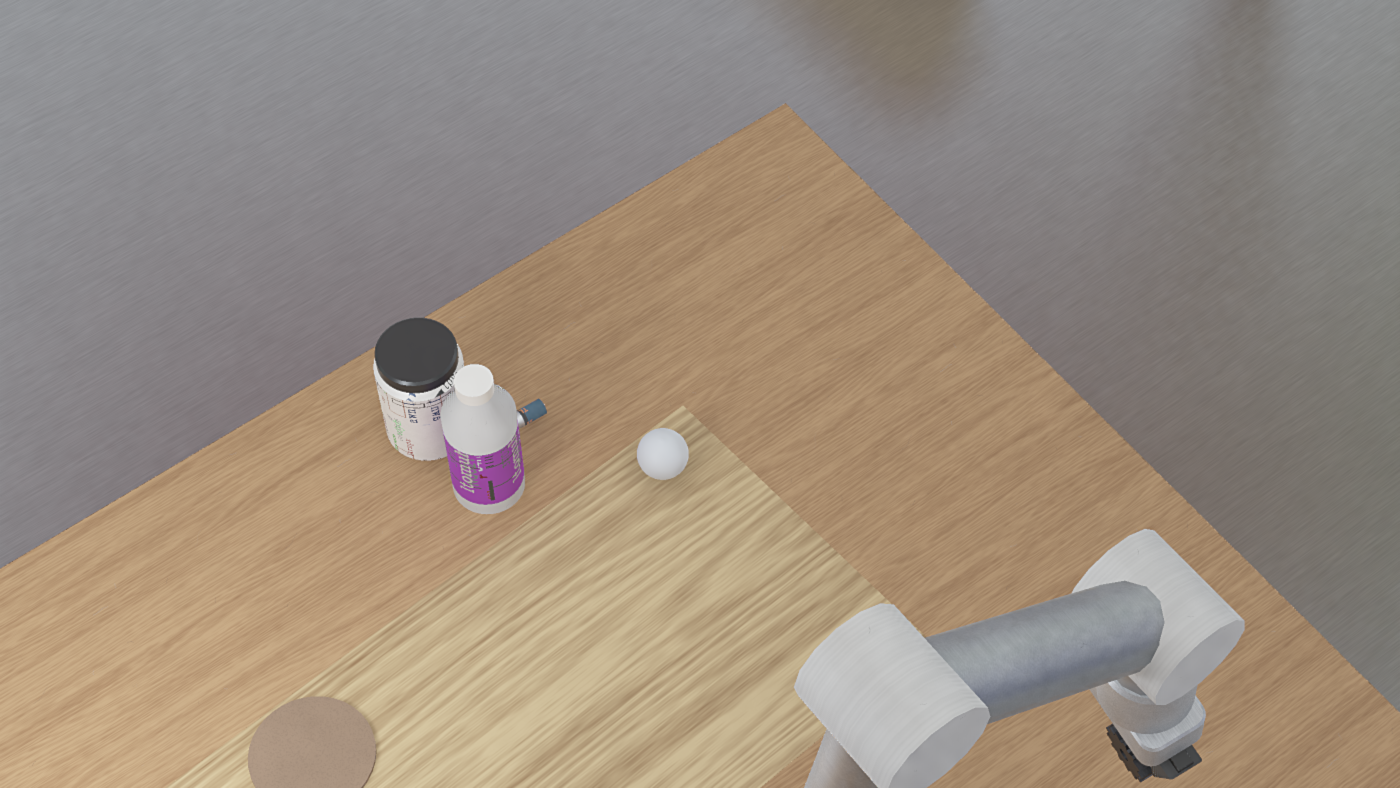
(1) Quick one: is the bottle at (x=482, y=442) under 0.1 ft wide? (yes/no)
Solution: no
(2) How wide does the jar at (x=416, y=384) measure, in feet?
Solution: 0.2
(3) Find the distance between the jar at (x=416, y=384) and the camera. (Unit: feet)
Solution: 6.3
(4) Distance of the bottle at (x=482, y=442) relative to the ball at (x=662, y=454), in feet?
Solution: 0.5
